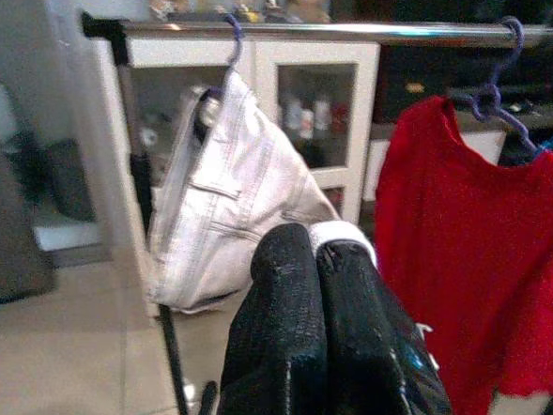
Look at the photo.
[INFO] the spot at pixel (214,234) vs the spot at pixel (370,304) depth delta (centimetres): 35
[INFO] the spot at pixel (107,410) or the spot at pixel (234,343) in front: spot at pixel (234,343)
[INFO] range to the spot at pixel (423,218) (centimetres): 54
